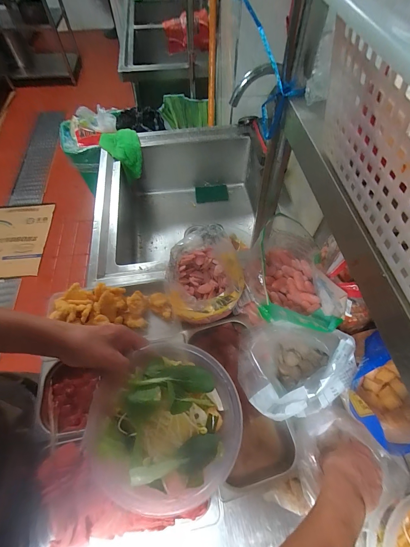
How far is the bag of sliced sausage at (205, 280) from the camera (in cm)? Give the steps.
Edge pixels: (205, 225), (205, 323)
Real size ≈ 22.3 cm
Apparent size = 323 − 225 = 98 px
Focal length ≈ 270 px
Distance from the camera = focal length × real size / apparent size = 270 × 22.3 / 98 = 61.4 cm
